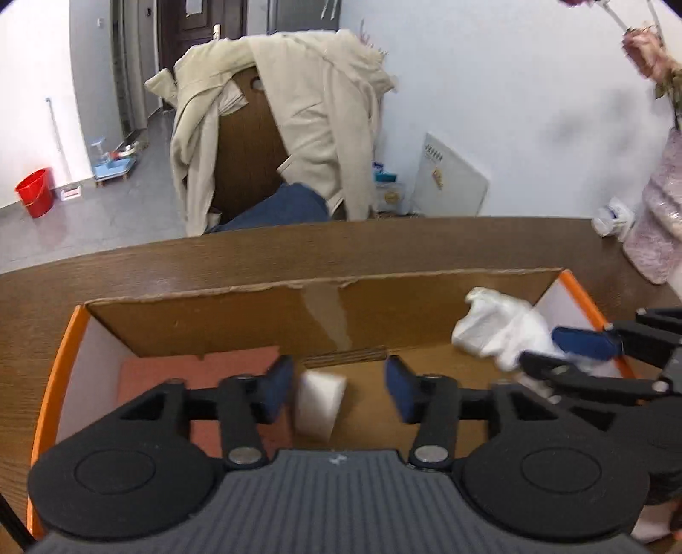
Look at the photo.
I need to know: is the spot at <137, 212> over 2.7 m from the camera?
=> Nope
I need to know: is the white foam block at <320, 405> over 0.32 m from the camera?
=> Nope
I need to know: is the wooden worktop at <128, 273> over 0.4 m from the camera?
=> Nope
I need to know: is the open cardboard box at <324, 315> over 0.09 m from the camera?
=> Yep
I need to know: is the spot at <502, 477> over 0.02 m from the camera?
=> Yep
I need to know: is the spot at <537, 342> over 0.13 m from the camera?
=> Yep
